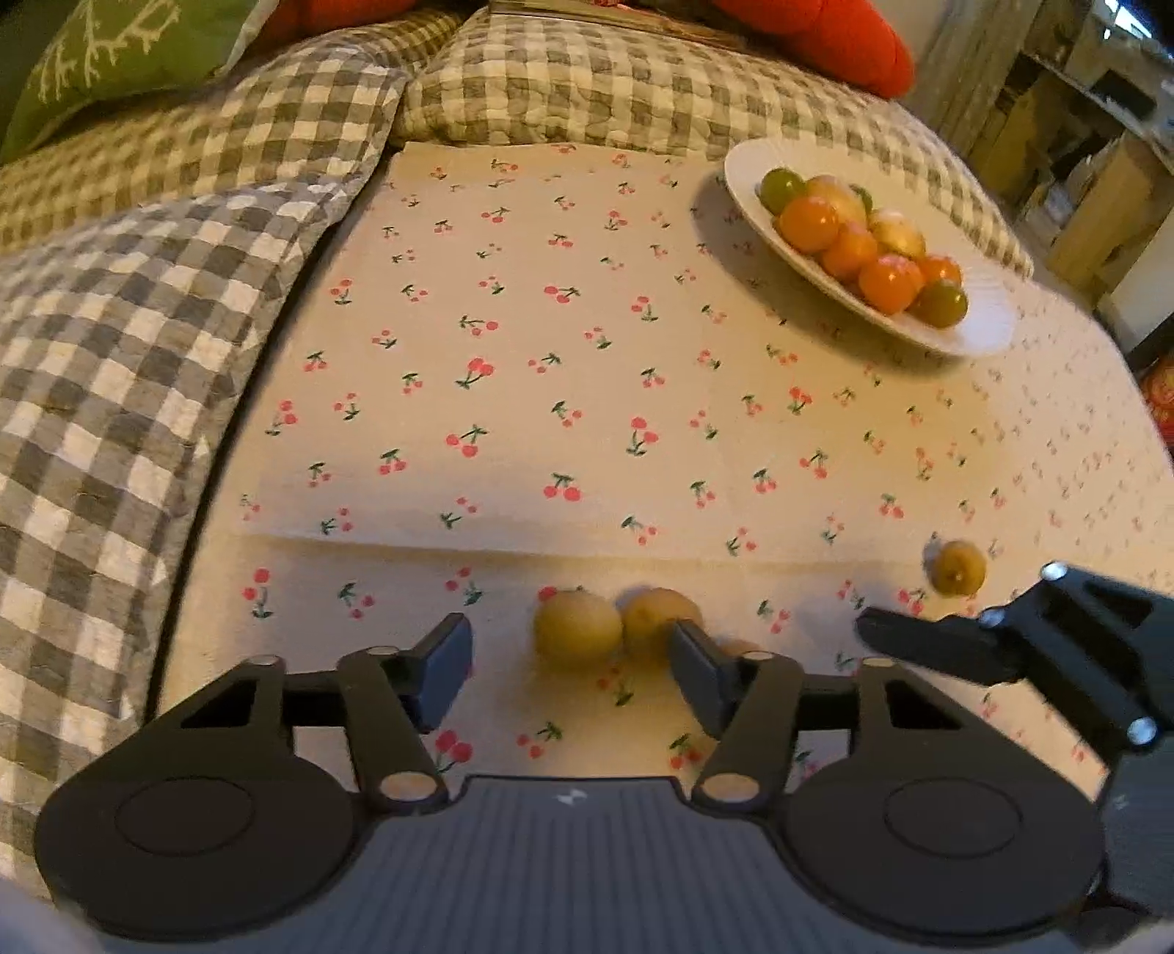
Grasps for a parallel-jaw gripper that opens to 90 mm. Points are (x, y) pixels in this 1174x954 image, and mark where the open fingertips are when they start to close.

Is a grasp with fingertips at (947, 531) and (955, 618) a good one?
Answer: Yes

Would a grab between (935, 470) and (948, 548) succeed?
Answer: No

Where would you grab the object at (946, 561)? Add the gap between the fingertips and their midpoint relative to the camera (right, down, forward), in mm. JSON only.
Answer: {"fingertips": [[930, 528], [971, 619]], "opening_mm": 48, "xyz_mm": [177, 33, 207]}

